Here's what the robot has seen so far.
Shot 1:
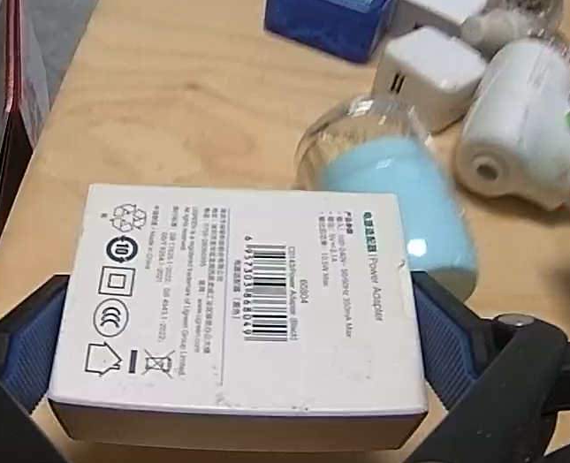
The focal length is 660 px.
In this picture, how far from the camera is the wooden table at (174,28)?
311 mm.
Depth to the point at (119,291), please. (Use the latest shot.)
130 mm.
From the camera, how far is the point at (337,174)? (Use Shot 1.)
209 mm.
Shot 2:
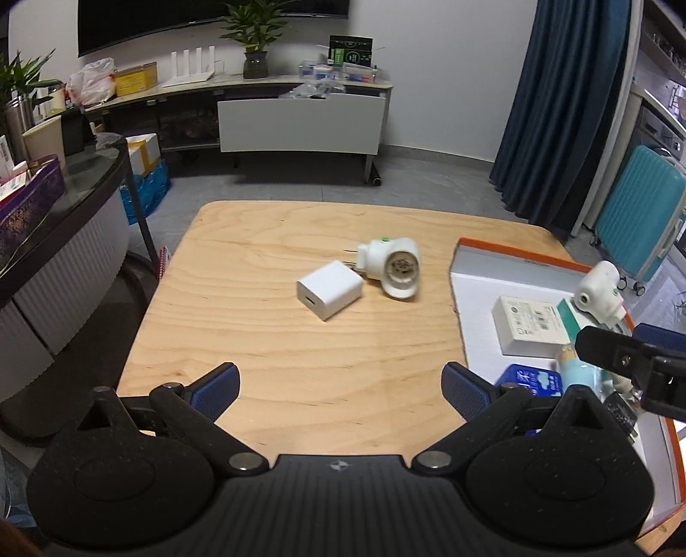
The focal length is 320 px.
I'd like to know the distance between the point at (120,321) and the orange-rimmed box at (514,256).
853 mm.
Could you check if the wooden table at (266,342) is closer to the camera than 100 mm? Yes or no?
No.
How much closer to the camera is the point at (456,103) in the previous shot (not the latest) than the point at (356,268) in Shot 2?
44 mm.
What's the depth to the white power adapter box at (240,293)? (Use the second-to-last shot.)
131 mm.
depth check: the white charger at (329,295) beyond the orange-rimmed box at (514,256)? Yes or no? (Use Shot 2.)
No.
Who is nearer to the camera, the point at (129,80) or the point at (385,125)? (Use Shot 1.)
The point at (385,125).
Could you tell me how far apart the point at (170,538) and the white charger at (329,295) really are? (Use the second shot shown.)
251 mm.
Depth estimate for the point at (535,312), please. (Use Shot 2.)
286 mm.
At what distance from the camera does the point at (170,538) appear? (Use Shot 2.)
35 mm.
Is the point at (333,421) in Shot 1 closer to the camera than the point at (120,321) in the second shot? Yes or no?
Yes.
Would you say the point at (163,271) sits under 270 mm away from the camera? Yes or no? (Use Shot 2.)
No.
